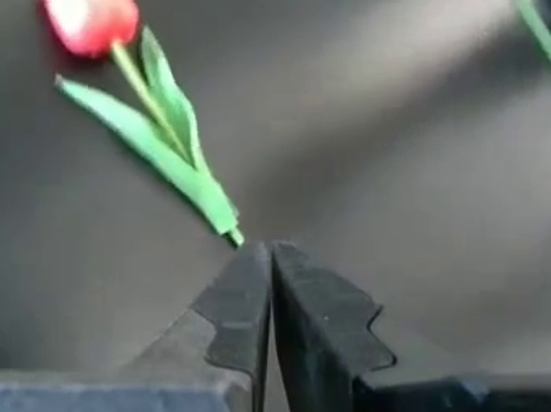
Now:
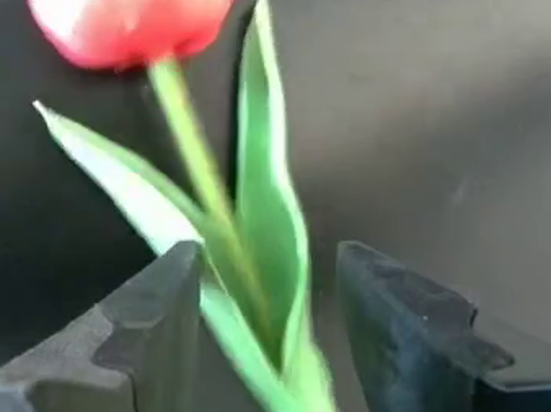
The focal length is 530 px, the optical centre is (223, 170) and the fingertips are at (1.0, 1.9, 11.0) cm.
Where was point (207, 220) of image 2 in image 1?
[148, 116]
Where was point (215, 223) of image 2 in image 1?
[151, 114]
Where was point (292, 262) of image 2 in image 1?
[185, 119]
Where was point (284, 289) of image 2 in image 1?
[184, 131]
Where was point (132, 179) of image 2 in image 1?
[112, 97]
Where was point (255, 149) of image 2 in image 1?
[159, 85]
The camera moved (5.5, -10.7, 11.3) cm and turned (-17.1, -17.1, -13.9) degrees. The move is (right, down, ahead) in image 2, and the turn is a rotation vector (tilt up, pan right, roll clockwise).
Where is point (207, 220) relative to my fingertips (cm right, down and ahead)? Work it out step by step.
Match in image 1: (148, 116)
Lens distortion: small
Corrected for the turn = (148, 116) rotated by (17.1, 17.1, 13.9) degrees = (345, -53)
Parallax in y = -53 - 220 = -273 px
Pixels from centre = -53 - 170 = -223 px
Depth = (focal length × move down - pixels from centre × move ahead) / parallax = (530 × (-10.7) - (-223) × 11.3) / (-273) = (-5671 - (-2519.9)) / (-273) = -3151.1 / (-273) = 11.5 cm
Right of the camera = (x - centre x) × depth / focal length = (207 - 223) × 11.5 / 530 = -0.3 cm
Down from the camera = (y - centre y) × depth / focal length = (220 - 170) × 11.5 / 530 = 1.1 cm
From the fingertips = (right, down, depth) - fingertips = (-0.3, 1.1, 11.5) - (1.0, 1.9, 11.0) = (-1.3, -0.8, 0.5) cm
Would the fingertips close on that exact spot? maybe
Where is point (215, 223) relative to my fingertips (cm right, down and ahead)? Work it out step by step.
Match in image 1: (151, 114)
Lens distortion: small
Corrected for the turn = (151, 114) rotated by (17.1, 17.1, 13.9) degrees = (349, -55)
Parallax in y = -55 - 223 = -278 px
Pixels from centre = -55 - 170 = -225 px
Depth = (focal length × move down - pixels from centre × move ahead) / parallax = (530 × (-10.7) - (-225) × 11.3) / (-278) = (-5671 - (-2542.5)) / (-278) = -3128.5 / (-278) = 11.3 cm
Right of the camera = (x - centre x) × depth / focal length = (215 - 223) × 11.3 / 530 = -0.2 cm
Down from the camera = (y - centre y) × depth / focal length = (223 - 170) × 11.3 / 530 = 1.1 cm
From the fingertips = (right, down, depth) - fingertips = (-0.2, 1.1, 11.3) - (1.0, 1.9, 11.0) = (-1.2, -0.8, 0.3) cm
Would the fingertips close on that exact spot? maybe
